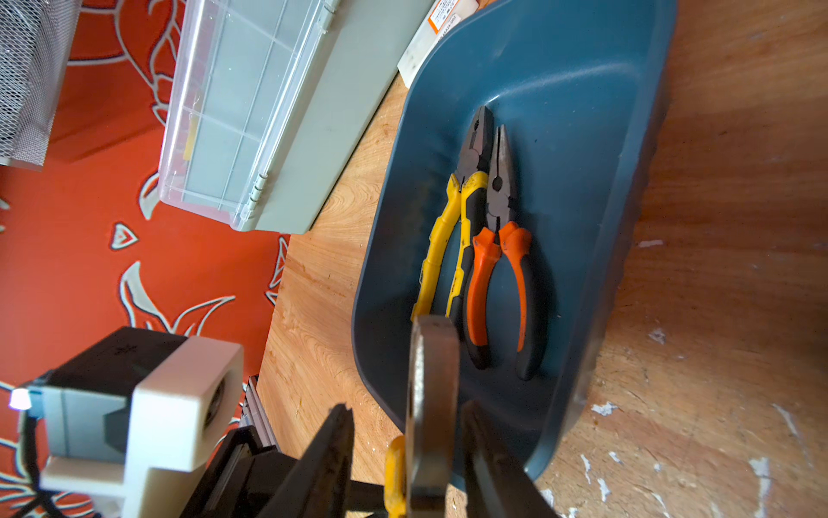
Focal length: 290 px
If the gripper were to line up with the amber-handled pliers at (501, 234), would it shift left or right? Should be right.
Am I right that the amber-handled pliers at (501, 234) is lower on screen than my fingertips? No.
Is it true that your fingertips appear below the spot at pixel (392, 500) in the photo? No.
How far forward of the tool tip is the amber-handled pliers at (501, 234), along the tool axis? 12.2 centimeters or so.
